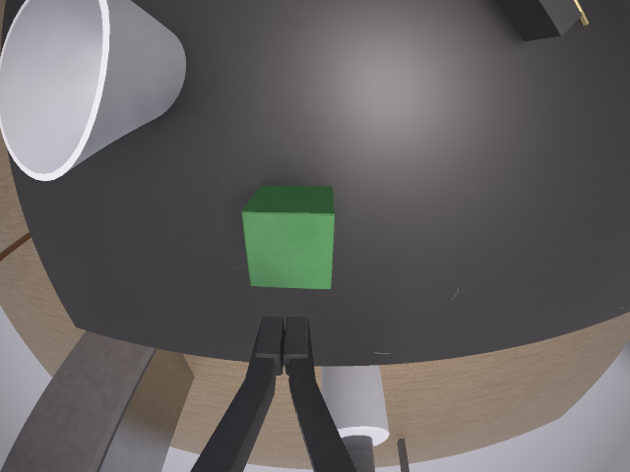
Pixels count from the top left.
Prompt: What depth does the camera see the cube at (289,236) at?
Response: ~122 mm.

Prompt: Estimate the distance between the camera and the cup at (71,85).
Response: ~92 mm.

Prompt: What distance separates pixel (410,21) from the camera?
Response: ~107 mm.

Prompt: i need the depth for pixel (476,36)
Response: ~106 mm.

Prompt: What's the z-distance of pixel (145,432) from the camera?
Response: ~1055 mm.

Prompt: farther from camera: pixel (206,366) or pixel (277,84)?
Response: Pixel (206,366).

Prompt: How far off is pixel (182,204) from whoever took this picture?
Response: ~160 mm.

